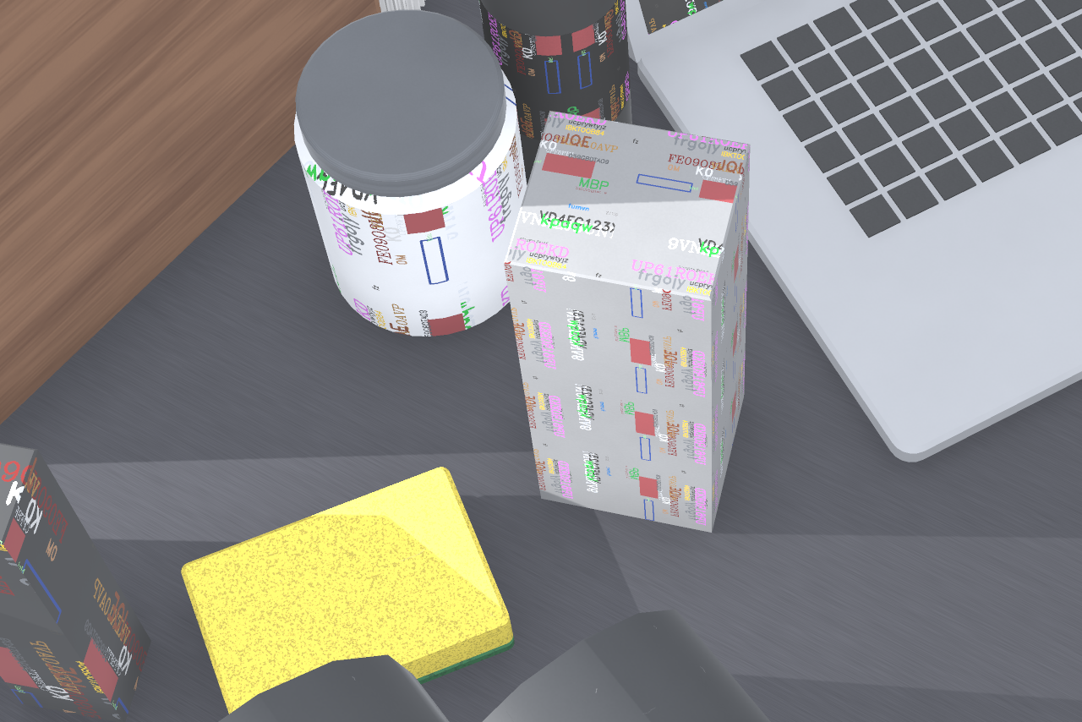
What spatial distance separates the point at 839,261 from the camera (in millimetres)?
954

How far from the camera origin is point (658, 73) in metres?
1.01

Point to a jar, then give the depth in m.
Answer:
[412, 169], 0.858 m

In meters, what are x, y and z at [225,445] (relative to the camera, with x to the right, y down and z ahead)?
(-0.133, 0.036, 0.945)

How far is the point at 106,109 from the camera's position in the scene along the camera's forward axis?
2.913ft

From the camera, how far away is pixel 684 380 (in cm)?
80.0

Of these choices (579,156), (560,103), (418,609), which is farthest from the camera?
(560,103)

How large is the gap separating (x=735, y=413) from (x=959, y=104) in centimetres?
18.5

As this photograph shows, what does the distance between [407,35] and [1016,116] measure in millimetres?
279

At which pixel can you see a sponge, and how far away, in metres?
(352, 592), 0.877 metres

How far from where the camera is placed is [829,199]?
0.97m

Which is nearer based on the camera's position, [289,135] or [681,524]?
[681,524]

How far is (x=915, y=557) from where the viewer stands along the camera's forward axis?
0.90 m

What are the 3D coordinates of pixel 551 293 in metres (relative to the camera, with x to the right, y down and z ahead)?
(0.004, -0.023, 0.769)

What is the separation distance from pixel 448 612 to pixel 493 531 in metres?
0.06

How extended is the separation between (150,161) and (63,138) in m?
0.06

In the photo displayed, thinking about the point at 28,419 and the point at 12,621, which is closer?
the point at 12,621

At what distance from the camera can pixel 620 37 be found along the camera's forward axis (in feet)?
3.03

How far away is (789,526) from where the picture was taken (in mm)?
910
